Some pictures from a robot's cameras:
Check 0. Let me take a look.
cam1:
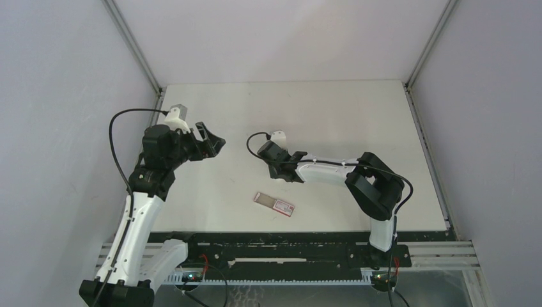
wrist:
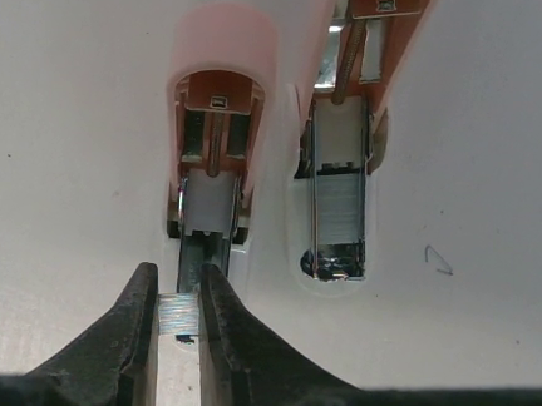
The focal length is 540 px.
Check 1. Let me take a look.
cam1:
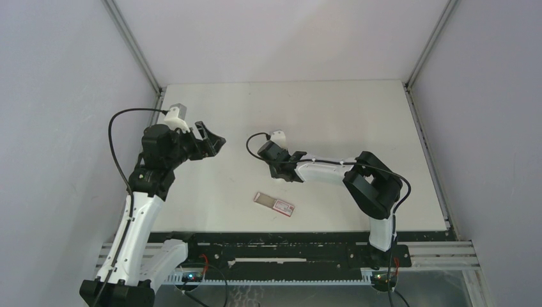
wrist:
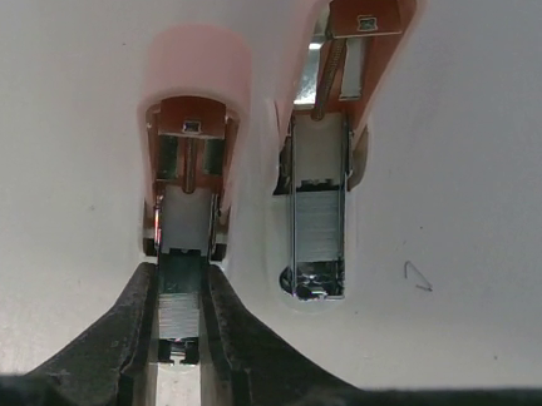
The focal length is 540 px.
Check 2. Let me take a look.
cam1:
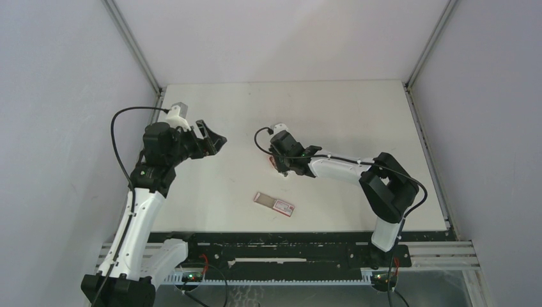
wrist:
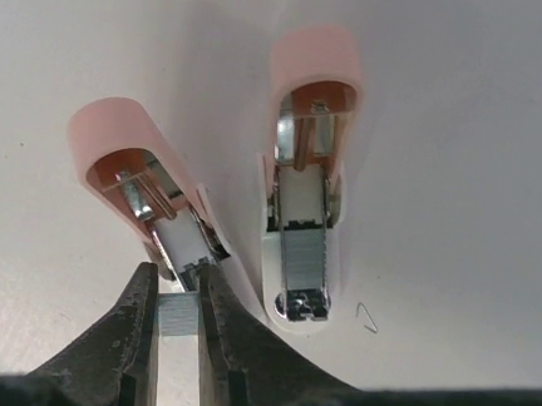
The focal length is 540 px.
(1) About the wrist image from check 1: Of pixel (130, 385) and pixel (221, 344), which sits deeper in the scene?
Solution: pixel (221, 344)
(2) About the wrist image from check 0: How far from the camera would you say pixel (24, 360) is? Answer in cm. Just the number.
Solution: 17.4
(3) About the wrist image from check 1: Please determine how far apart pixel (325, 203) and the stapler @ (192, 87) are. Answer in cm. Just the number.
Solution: 6.8
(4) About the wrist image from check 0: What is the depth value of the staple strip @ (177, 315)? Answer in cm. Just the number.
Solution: 16.4
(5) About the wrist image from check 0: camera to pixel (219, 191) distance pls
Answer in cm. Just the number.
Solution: 15.2
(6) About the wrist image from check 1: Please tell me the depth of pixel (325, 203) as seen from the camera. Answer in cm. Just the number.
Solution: 15.5
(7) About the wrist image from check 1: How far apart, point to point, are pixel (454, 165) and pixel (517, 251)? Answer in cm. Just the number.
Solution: 3.5
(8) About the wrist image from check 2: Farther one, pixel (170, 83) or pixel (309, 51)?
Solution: pixel (170, 83)
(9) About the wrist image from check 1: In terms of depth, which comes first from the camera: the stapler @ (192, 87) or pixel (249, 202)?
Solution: stapler @ (192, 87)
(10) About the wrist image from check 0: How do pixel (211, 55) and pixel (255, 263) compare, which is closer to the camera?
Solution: pixel (211, 55)
